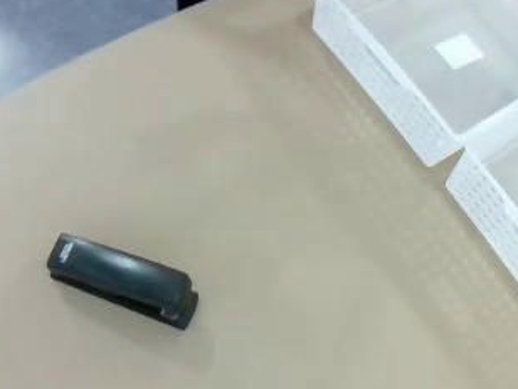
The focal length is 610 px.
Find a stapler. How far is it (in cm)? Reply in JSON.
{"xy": [123, 280], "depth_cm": 43.4}
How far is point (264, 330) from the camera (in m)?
0.493
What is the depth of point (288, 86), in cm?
57.2
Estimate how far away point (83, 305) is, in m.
0.475
